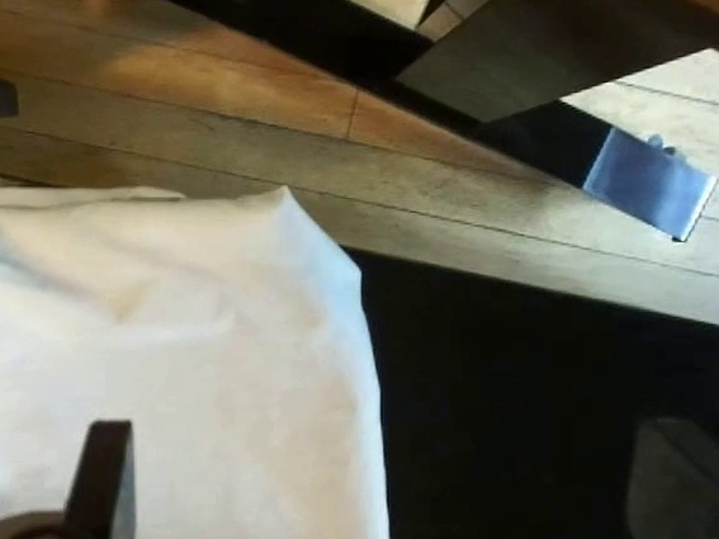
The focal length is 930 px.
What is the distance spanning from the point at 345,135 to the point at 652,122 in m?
0.36

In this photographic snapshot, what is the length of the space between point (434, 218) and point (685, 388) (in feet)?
2.53

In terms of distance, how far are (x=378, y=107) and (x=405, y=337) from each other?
2.610 ft

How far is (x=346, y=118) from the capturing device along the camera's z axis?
113.0cm

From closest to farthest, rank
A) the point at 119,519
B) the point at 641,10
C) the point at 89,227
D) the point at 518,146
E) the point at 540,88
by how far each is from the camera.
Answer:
the point at 119,519
the point at 89,227
the point at 641,10
the point at 540,88
the point at 518,146

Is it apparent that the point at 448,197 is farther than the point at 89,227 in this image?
Yes

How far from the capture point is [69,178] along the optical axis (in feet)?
3.62

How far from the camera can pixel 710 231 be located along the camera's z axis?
3.908 ft

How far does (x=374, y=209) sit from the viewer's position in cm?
113.5

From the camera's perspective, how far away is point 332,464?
1.175ft

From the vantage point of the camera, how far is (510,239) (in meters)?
1.16

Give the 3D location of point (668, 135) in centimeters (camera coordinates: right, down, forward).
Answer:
(35.6, -15.5, 118.0)

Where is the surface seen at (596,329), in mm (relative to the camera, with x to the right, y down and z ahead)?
(90, 24, 376)

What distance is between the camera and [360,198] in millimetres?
1133

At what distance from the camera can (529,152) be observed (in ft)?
3.46

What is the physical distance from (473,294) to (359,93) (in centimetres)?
79.1

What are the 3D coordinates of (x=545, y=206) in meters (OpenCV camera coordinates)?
(0.216, -0.073, 1.162)

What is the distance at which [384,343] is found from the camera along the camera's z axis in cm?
36.9

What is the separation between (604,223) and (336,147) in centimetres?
33.1

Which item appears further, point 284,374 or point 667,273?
point 667,273

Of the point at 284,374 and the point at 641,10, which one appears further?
the point at 641,10

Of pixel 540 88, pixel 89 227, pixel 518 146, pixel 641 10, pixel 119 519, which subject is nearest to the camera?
pixel 119 519

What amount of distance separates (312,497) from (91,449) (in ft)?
0.75
